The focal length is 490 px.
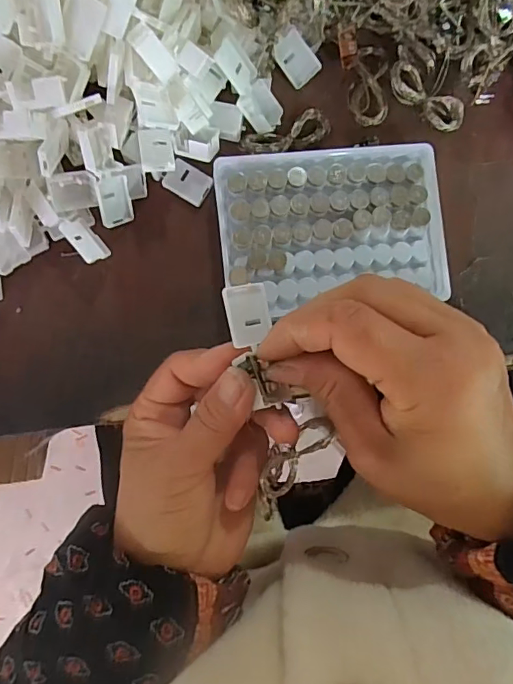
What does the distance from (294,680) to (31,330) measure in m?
0.227

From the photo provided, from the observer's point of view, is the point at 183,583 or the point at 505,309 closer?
the point at 183,583

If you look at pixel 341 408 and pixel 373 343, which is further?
pixel 341 408

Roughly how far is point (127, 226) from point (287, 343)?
0.154 m

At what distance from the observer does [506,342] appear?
1.019ft

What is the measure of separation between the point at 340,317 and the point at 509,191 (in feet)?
0.695

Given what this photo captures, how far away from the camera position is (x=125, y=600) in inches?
8.23

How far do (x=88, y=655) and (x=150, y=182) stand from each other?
249mm

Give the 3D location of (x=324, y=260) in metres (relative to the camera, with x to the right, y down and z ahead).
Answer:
(0.040, -0.047, 0.284)

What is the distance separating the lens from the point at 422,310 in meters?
0.188

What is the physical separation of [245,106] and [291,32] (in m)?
0.051

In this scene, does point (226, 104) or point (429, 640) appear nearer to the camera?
point (429, 640)

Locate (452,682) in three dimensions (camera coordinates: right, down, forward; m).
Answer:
(0.068, 0.118, 0.169)

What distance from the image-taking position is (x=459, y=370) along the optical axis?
0.165 m

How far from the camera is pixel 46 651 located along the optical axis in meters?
0.223

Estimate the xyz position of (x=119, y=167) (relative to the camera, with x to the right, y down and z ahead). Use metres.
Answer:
(-0.079, -0.100, 0.279)

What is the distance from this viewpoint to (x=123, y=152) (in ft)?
0.952

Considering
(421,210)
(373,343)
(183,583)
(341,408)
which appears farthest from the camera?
(421,210)

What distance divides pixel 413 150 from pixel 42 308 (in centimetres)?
24.1

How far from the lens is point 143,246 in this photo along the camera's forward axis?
295mm

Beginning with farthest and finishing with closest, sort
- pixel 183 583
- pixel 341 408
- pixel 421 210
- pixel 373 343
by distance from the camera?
pixel 421 210
pixel 183 583
pixel 341 408
pixel 373 343

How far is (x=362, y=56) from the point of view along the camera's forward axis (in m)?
0.310

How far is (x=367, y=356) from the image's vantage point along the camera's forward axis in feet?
0.568
